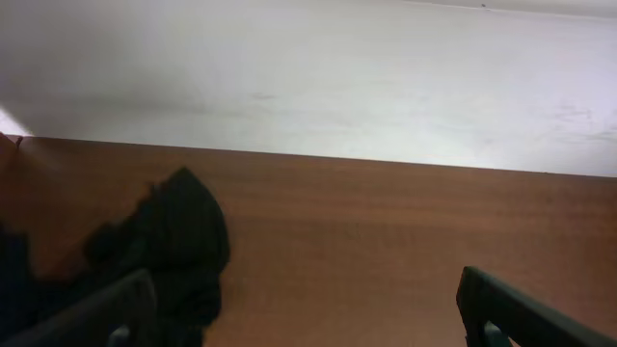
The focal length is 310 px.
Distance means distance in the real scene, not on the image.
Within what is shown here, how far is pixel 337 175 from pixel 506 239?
0.363m

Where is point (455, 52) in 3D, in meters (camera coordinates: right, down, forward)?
(0.211, -0.176, 0.450)

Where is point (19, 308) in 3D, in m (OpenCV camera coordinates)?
(-0.457, 0.213, 0.489)

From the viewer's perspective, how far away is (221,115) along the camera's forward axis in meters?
0.592

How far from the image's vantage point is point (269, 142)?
0.660m

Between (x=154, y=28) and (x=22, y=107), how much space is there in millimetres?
370

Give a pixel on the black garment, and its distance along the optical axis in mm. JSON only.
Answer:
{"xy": [174, 242], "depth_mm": 546}

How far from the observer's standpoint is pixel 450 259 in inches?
23.45

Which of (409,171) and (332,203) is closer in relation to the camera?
(332,203)

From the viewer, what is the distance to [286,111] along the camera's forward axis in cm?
57.5

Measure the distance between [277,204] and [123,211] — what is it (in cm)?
29.4

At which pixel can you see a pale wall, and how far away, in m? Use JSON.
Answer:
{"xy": [308, 67], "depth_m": 0.487}

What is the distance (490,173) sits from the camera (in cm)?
70.7

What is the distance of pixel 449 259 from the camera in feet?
1.954

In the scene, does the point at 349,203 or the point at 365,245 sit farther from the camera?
the point at 349,203

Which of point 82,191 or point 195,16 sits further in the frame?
point 82,191

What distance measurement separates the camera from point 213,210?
602 millimetres

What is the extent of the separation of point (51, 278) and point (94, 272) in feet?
0.317

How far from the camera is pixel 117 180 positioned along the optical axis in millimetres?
630
